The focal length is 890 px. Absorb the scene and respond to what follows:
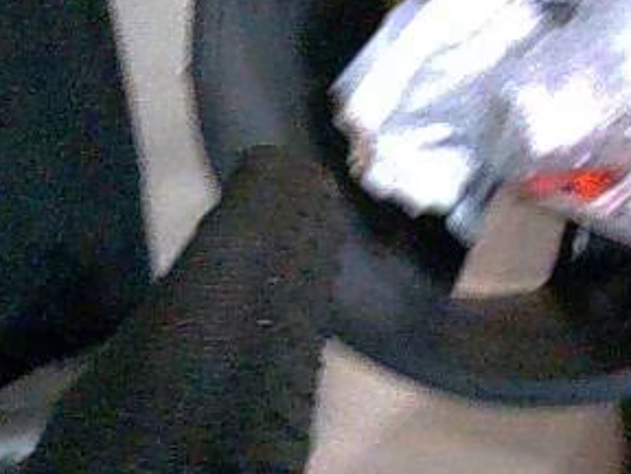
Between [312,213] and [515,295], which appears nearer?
[312,213]

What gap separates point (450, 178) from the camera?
448 millimetres

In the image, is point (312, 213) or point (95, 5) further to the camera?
point (95, 5)

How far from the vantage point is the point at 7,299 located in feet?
1.643

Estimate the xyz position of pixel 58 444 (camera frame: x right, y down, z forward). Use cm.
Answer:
(-1.7, 1.4, 6.7)

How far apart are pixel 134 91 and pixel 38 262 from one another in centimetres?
16.6

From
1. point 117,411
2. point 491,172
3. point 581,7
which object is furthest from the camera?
point 491,172

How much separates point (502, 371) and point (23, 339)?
291 mm

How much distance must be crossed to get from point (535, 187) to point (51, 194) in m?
0.282

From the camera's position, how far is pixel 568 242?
0.432 metres

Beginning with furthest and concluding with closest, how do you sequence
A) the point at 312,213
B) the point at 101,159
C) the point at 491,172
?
the point at 101,159, the point at 491,172, the point at 312,213

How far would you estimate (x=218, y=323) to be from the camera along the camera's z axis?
72mm

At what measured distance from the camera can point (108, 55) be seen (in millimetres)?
604

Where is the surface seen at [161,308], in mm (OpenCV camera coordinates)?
(-12, 5, 74)

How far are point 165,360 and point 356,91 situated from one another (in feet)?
1.228

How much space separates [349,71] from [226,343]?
382 mm

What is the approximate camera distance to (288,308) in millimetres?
78

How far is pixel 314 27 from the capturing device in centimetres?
43.1

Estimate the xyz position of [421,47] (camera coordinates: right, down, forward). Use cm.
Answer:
(5.0, -8.9, 41.0)

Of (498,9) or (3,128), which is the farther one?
(3,128)

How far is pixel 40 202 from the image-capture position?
1.716 feet

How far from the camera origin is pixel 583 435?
574mm

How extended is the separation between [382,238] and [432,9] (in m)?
0.111
